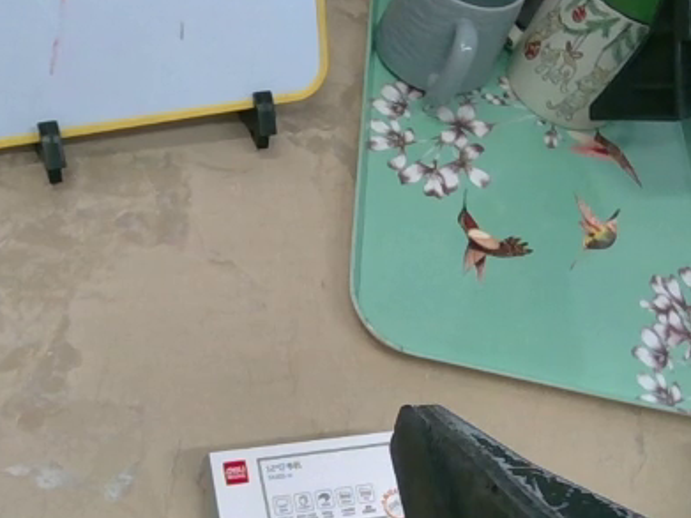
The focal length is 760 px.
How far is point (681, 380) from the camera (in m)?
0.528
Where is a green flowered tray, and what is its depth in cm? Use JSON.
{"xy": [546, 260], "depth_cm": 55.7}
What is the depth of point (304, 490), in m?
0.405
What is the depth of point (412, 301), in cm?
51.7
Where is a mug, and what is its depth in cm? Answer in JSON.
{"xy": [582, 39], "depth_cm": 56.7}
